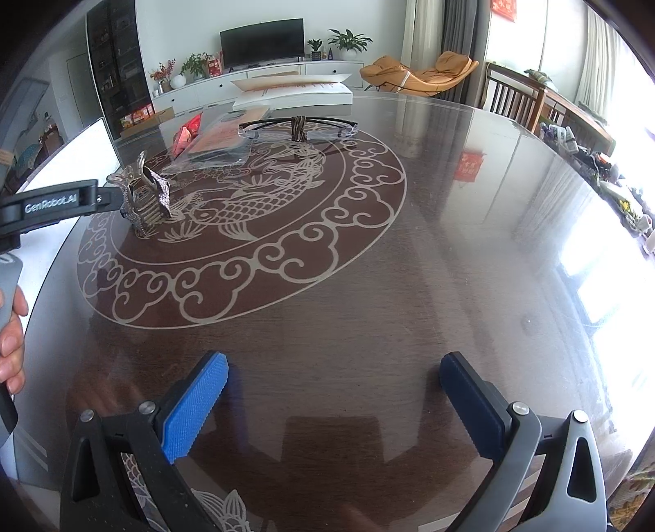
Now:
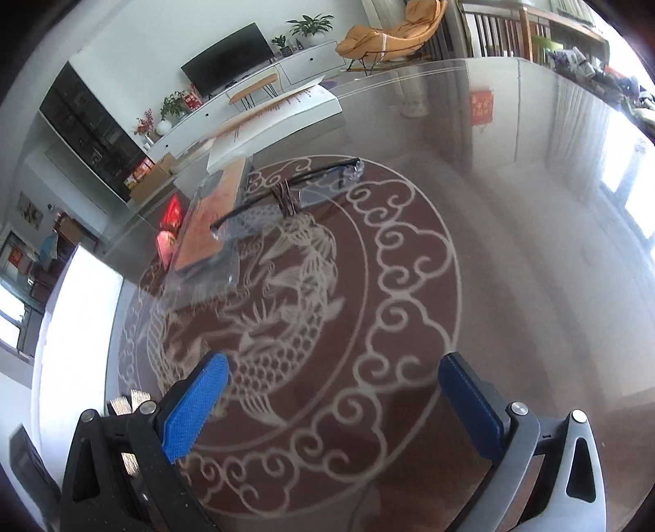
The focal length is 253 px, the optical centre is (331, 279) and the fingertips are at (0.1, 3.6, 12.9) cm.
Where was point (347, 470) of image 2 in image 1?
[300, 275]
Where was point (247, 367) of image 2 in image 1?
[234, 206]
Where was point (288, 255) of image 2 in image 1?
[288, 158]
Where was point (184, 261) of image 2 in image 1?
[199, 149]
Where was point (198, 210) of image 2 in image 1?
[219, 126]
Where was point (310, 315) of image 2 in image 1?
[297, 184]
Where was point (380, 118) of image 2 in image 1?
[376, 121]
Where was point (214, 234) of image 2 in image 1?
[238, 131]
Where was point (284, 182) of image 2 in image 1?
[303, 116]
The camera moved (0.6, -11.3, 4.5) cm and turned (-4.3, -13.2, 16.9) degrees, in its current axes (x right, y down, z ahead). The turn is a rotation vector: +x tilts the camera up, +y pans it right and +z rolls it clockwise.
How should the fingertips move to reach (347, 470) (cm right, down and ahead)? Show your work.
Match in image 1: (300, 275)
Lens distortion: too large to triangulate
Depth by eye ≈ 10.3 cm
Right of the camera ≈ 0.8 cm
Down from the camera ≈ 9.9 cm
From the fingertips = (right, down, depth) − fingertips = (0.8, 9.9, 10.3) − (0.1, 3.6, 12.9) = (0.7, 6.3, -2.6) cm
Is that point where the fingertips would close? no
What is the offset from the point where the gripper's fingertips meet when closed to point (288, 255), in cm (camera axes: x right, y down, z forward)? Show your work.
Match in image 1: (288, 158)
Lens distortion: too large to triangulate
Depth by eye ≈ 18.8 cm
Right of the camera = (x − centre x) × depth ÷ focal length = (288 − 331) × 18.8 ÷ 253 = -3.2 cm
Down from the camera = (y − centre y) × depth ÷ focal length = (255 − 279) × 18.8 ÷ 253 = -1.8 cm
From the fingertips = (right, down, depth) − fingertips = (-3.2, -1.8, 18.8) − (0.1, 3.6, 12.9) = (-3.3, -5.4, 5.9) cm
Is that point where the fingertips would close? no
